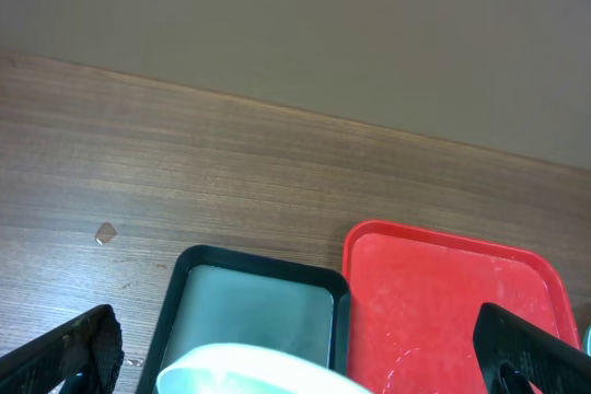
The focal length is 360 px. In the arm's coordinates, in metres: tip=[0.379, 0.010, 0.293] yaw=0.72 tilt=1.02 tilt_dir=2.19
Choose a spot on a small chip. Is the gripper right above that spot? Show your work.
Small chip: at (106, 232)
Going straight down, the gripper lands at: (264, 363)
Offset right in the picture ≈ -0.173 m
Offset up in the picture ≈ 0.157 m
Picture right, in the arm's axes = (cos(yaw), sin(yaw)) = (cos(0.72), sin(0.72)) = (0.752, 0.659)
Picture up, in the arm's axes = (-sin(yaw), cos(yaw)) = (-0.659, 0.752)
Move = offset right * picture right + offset up * picture up = -0.173 * (0.752, 0.659) + 0.157 * (-0.659, 0.752) = (-0.234, 0.004) m
Goal = tip + move = (0.379, 0.010) + (-0.234, 0.004) = (0.145, 0.014) m
Length of the move = sqrt((-0.234)^2 + 0.004^2) = 0.234 m
Lined up (within 0.02 m)? 0.234 >= 0.02, so no
